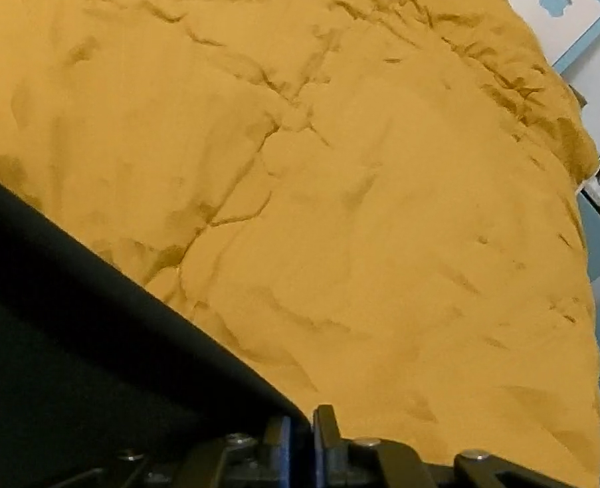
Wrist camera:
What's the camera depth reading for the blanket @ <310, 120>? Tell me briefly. The distance between the lens and the blanket @ <310, 120> is 0.360 meters.
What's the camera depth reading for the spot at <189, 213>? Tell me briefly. The distance between the lens and the spot at <189, 213> is 0.232 meters.
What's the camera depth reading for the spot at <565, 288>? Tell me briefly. The distance between the lens and the spot at <565, 288> is 0.464 meters.
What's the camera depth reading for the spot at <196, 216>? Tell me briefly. The distance between the lens and the spot at <196, 216> is 0.233 meters.
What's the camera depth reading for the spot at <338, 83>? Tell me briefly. The distance between the lens and the spot at <338, 83> is 0.435 meters.
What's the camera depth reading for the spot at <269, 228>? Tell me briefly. The distance between the lens and the spot at <269, 228> is 0.257 meters.
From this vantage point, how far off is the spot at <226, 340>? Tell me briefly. The spot at <226, 340> has a depth from the camera of 0.200 meters.
